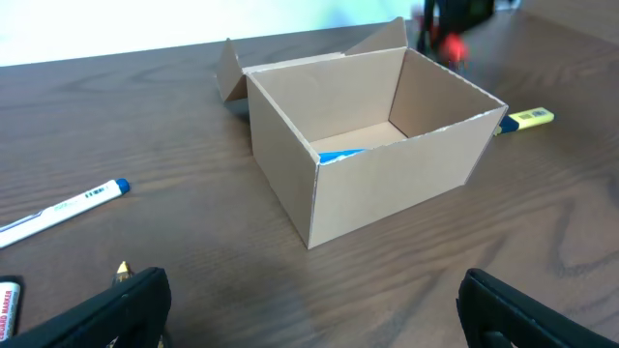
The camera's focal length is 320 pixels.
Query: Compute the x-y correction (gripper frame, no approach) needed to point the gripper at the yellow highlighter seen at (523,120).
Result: 28.2cm right / 4.5cm down.
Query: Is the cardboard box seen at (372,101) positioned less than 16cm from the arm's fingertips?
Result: No.
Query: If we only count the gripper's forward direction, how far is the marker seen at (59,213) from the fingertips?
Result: About 15.2cm.
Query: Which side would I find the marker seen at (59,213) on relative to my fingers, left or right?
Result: Left.
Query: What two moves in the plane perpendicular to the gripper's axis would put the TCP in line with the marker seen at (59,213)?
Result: 21.5cm left / 7.4cm down.
